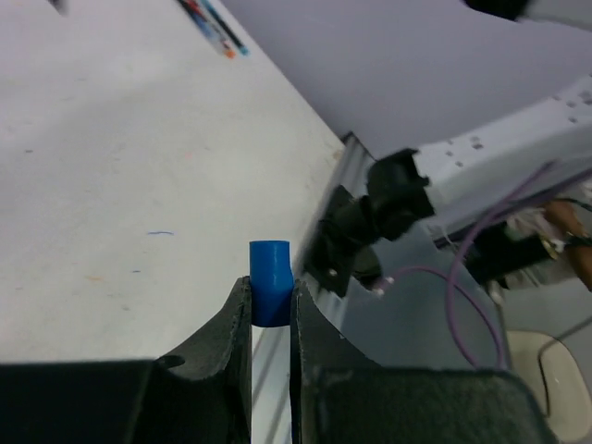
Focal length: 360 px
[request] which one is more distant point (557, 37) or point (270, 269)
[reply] point (557, 37)
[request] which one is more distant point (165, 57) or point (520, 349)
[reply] point (520, 349)
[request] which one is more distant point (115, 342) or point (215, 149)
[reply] point (215, 149)
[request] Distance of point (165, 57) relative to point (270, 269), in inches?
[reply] 15.9
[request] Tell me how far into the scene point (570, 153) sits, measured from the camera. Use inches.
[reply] 14.1
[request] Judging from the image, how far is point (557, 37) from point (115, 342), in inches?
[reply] 28.3
